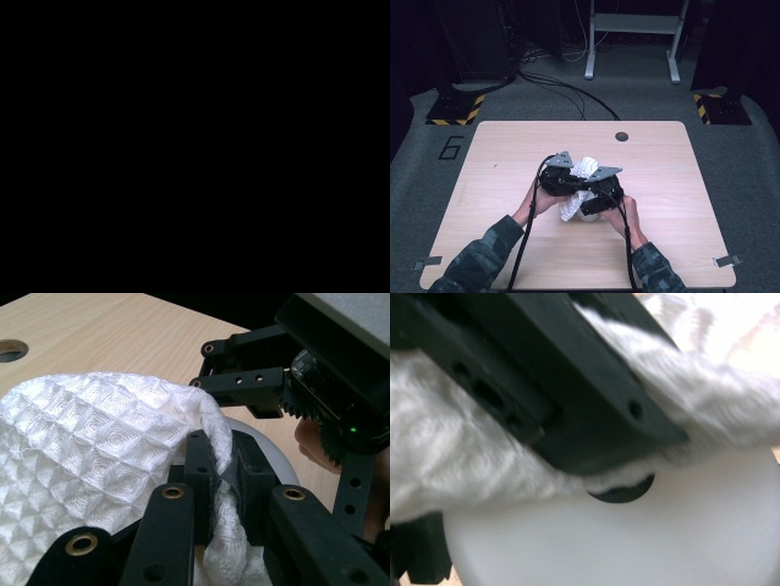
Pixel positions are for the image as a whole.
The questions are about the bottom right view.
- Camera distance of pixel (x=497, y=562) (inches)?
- Estimated at 2.1 inches.
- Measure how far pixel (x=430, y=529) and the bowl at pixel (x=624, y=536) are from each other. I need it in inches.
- Approximately 1.7 inches.
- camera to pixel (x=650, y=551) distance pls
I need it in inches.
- That's 2.1 inches.
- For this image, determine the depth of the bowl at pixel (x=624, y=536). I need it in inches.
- 2.1 inches.
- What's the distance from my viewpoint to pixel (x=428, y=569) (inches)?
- Around 2.5 inches.
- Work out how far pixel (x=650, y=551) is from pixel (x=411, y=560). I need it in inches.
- roughly 2.2 inches
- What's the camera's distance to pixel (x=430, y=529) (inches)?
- 2.4 inches or so.
